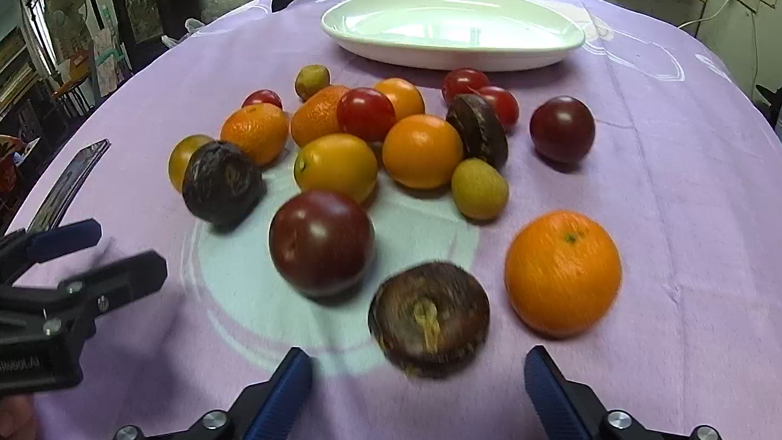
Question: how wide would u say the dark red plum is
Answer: About 39 millimetres across.

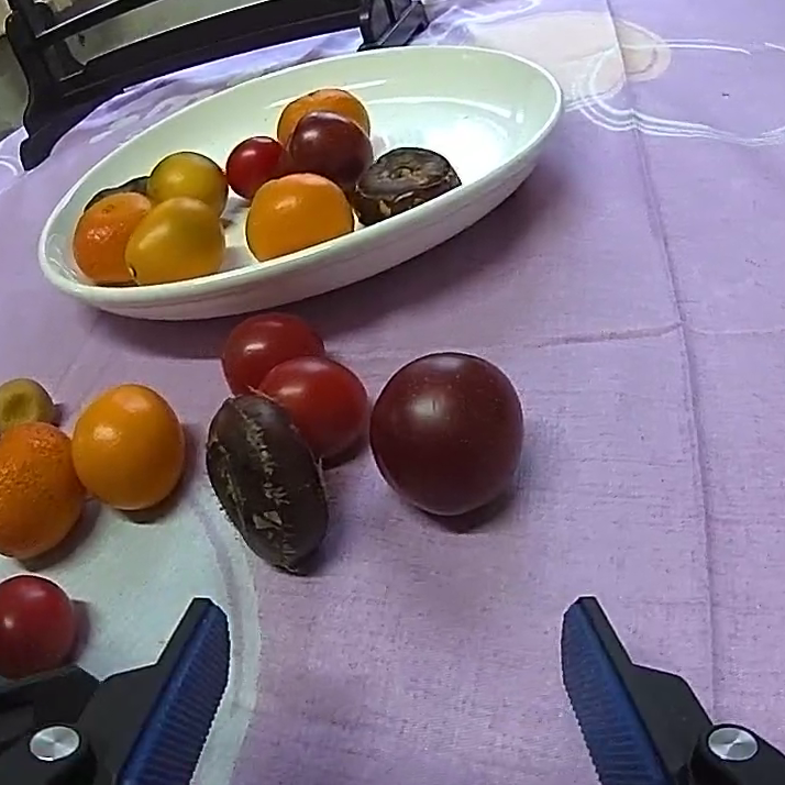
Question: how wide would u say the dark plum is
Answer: About 37 millimetres across.

